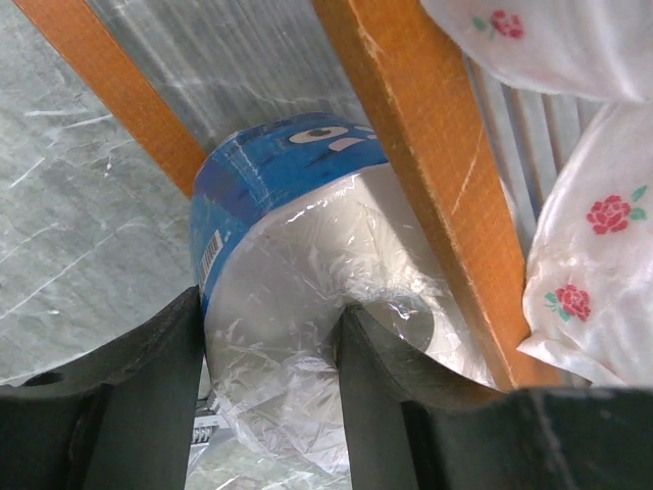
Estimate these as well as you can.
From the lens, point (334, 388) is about 132mm away.
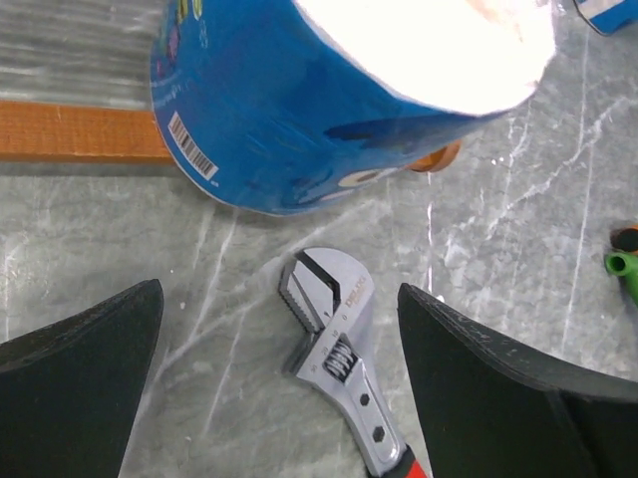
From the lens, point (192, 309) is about 193mm away.
